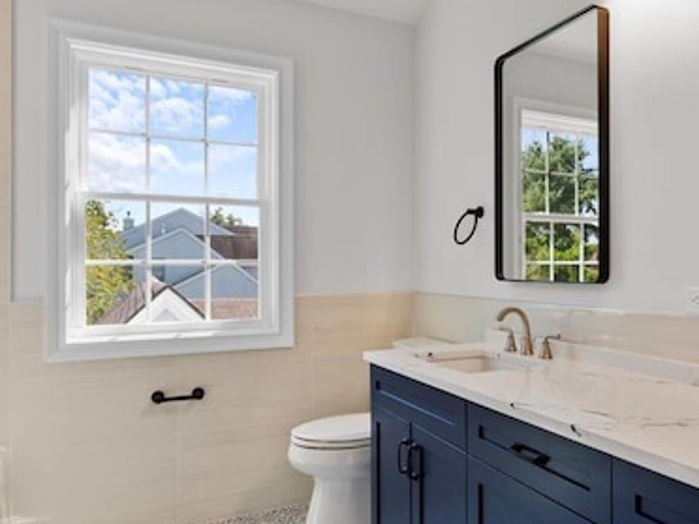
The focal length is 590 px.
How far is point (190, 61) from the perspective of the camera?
2.95m

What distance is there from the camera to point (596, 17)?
6.51ft

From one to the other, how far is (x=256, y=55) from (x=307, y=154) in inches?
21.0

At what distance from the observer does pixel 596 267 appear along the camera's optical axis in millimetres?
1987

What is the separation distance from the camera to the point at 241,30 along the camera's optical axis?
3.03m

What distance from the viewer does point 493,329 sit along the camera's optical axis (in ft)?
8.11

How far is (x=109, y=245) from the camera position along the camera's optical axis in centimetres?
291

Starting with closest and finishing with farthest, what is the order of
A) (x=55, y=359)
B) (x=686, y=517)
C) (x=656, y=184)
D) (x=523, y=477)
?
(x=686, y=517) < (x=523, y=477) < (x=656, y=184) < (x=55, y=359)

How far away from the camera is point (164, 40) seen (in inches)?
114

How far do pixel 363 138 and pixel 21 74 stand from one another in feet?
5.02

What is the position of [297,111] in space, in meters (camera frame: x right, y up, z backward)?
(-0.25, 0.77, -3.11)

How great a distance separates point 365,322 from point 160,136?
1.37 m

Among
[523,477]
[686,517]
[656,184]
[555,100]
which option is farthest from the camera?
[555,100]

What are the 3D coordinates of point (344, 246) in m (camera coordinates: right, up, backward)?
(-0.01, 0.08, -3.20)

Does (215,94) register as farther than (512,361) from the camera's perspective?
Yes

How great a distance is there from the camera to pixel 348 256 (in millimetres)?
3205

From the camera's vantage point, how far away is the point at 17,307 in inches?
106

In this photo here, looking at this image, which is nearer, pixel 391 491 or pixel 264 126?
pixel 391 491

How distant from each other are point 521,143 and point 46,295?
83.0 inches

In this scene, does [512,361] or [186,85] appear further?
[186,85]

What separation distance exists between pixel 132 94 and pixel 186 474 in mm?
1805

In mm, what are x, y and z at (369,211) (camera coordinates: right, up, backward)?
(123, 278, -3246)

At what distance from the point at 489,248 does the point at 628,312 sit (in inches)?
33.4
